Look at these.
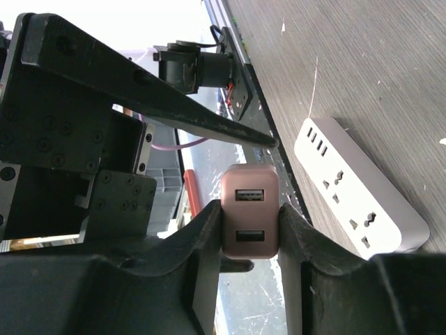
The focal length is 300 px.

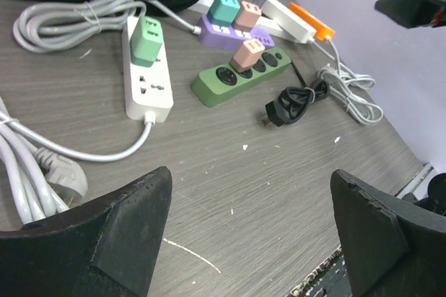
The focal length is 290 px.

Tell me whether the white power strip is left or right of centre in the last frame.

left

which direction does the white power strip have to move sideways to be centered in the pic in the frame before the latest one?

left

